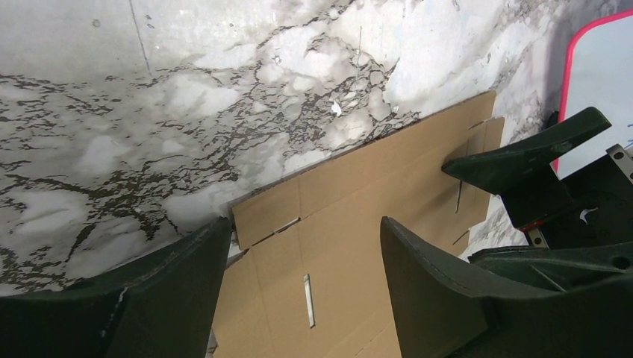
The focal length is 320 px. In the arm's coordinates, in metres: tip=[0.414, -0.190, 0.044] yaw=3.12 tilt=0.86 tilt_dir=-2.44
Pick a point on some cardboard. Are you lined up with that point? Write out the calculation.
Cardboard: pixel (385, 179)
Where the gripper would land if it went straight down: (272, 206)
Offset right in the picture ≈ 0.094 m
Offset up in the picture ≈ -0.007 m (as if seen from straight overhead; perspective puts the point's pixel above the landing spot)
Picture right, in the arm's axes = (cos(yaw), sin(yaw)) = (cos(3.12), sin(3.12)) = (-1.000, 0.022)
Picture up, in the arm's axes = (-sin(yaw), cos(yaw)) = (-0.022, -1.000)
Move = offset right * picture right + offset up * picture up = 0.094 * (-1.000, 0.022) + (-0.007) * (-0.022, -1.000) = (-0.094, 0.009) m
Target = tip + move = (0.414, -0.190) + (-0.094, 0.009) = (0.320, -0.181) m
Length of the move = sqrt((-0.094)^2 + 0.009^2) = 0.094 m
Lined up (within 0.02 m)? 0.094 >= 0.02, so no
